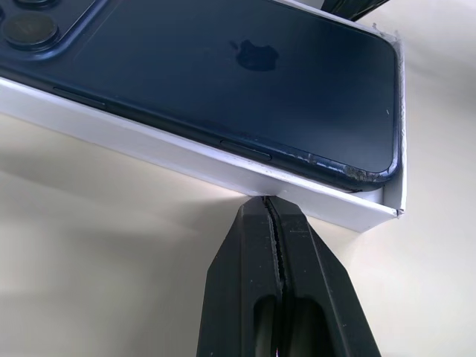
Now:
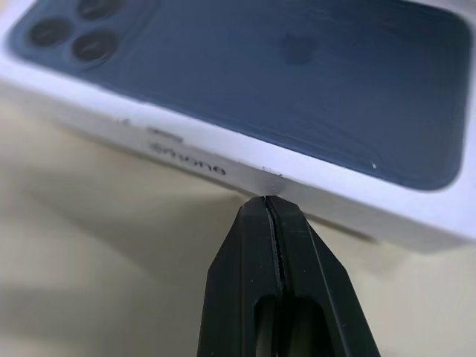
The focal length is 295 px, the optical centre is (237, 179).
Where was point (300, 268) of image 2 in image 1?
on the gripper
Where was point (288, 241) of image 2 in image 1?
on the gripper
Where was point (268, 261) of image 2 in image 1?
on the gripper
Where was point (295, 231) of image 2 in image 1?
on the gripper
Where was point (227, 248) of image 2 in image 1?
on the gripper
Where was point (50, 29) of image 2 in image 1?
out of view
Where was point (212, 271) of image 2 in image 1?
on the gripper
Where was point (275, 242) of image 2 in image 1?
on the gripper
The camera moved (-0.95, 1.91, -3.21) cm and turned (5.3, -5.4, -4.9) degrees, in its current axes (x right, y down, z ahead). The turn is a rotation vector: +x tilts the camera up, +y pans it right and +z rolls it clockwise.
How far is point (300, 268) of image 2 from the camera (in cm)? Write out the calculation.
Same point in image 1: it moves with the camera, so can't triangulate
Depth ≈ 6.2 cm
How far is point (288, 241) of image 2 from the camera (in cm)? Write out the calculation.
Same point in image 1: it moves with the camera, so can't triangulate
Depth ≈ 6.8 cm
